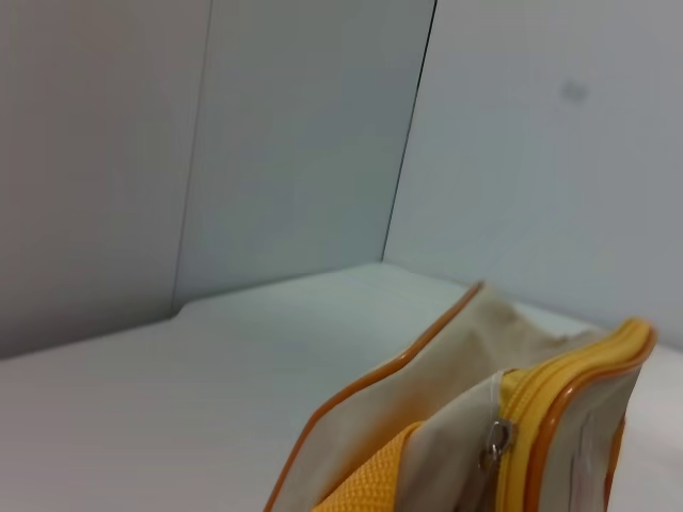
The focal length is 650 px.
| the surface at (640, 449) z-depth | 46 cm |
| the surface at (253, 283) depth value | 67 cm |
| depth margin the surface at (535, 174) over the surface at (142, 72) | 33 cm |
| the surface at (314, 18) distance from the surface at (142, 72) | 23 cm |
